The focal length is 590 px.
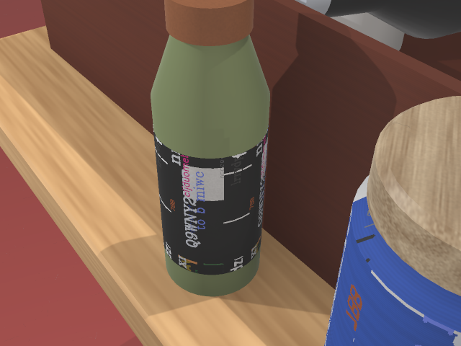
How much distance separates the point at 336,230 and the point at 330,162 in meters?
0.033

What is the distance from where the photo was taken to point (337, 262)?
258 mm

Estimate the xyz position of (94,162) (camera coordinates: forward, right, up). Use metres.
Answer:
(0.336, -0.077, 0.006)

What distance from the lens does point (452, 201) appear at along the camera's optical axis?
113 millimetres

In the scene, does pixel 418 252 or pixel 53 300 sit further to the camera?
pixel 53 300

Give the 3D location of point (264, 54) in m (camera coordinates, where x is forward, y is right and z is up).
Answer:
(0.239, 0.014, 0.048)

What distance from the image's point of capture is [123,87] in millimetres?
361

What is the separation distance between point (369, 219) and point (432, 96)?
2.63 inches

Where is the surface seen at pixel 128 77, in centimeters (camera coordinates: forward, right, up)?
(34.9, -6.0, 5.6)

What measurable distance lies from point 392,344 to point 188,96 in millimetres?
109

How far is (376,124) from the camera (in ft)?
0.675

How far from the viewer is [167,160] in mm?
222

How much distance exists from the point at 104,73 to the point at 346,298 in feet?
0.895

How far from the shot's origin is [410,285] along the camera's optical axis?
0.120 metres

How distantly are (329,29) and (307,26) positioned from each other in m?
0.011

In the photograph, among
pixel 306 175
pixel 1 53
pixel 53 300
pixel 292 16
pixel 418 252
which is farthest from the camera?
pixel 53 300

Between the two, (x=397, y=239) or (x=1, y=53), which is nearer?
(x=397, y=239)

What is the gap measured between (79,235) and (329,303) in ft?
0.420

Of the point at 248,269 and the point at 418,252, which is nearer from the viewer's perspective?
the point at 418,252

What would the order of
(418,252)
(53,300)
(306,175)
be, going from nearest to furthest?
(418,252), (306,175), (53,300)

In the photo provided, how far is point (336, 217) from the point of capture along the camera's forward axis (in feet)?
0.807

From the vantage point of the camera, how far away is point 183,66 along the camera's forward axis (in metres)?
0.200

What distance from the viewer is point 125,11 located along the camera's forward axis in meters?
0.318
